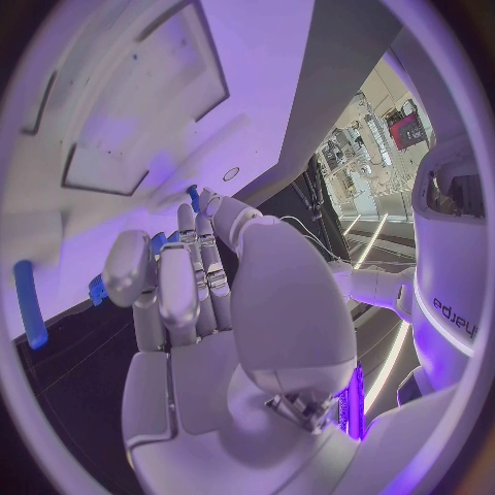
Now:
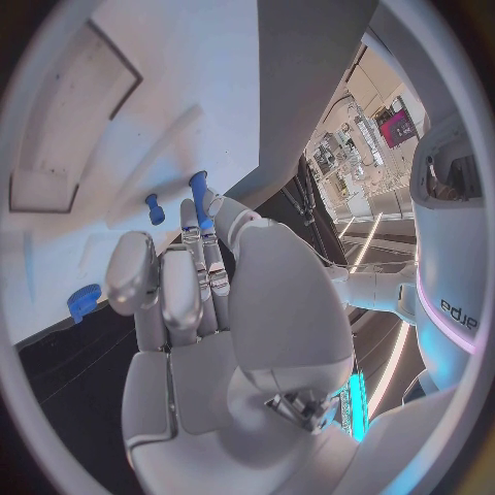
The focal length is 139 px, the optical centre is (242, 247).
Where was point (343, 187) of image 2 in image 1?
[351, 184]
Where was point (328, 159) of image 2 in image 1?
[336, 154]
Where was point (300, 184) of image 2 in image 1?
[309, 179]
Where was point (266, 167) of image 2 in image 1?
[284, 164]
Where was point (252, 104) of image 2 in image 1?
[284, 114]
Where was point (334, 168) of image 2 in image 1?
[342, 164]
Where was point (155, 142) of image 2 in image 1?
[207, 141]
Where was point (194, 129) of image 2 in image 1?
[238, 132]
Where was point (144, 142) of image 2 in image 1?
[200, 140]
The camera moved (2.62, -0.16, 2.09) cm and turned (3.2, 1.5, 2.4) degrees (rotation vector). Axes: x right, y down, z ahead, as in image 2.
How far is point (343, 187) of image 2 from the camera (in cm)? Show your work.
In image 1: (351, 184)
Lens distortion: too large to triangulate
Depth by eye ≈ 311.5 cm
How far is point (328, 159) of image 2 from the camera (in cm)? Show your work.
In image 1: (336, 154)
Lens distortion: too large to triangulate
Depth by eye ≈ 290.7 cm
